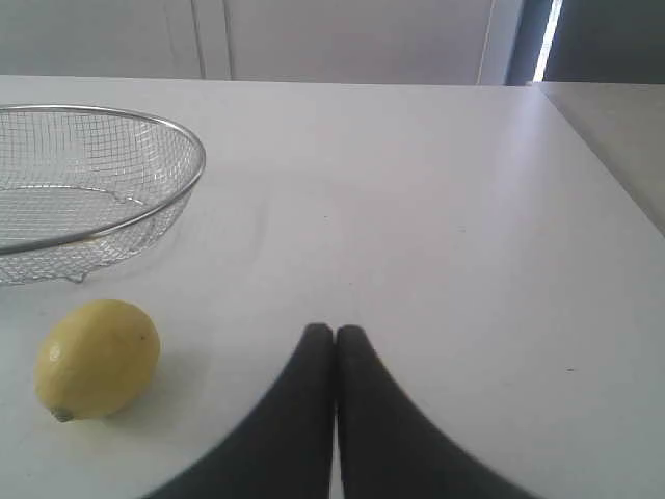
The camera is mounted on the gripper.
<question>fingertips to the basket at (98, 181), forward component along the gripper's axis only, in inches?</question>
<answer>Estimated 13.9 inches.</answer>
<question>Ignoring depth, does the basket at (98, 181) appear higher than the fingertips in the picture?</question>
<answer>Yes.</answer>
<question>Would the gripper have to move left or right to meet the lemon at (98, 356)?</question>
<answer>Left, no doubt.</answer>
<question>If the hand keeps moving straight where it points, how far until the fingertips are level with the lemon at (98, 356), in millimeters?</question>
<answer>About 119 millimeters along the axis.</answer>
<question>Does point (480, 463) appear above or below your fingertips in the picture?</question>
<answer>In the picture, point (480, 463) is below the fingertips.</answer>
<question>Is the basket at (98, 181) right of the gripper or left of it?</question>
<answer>Looks like left.</answer>
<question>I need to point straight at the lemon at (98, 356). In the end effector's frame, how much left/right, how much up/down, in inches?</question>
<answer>To line the gripper up with the lemon at (98, 356) in its own frame, it should move 4.6 inches to the left and 3.0 inches down.</answer>
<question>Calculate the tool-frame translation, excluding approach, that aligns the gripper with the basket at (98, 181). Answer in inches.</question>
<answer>The gripper should go 8.2 inches to the left and 1.9 inches down.</answer>
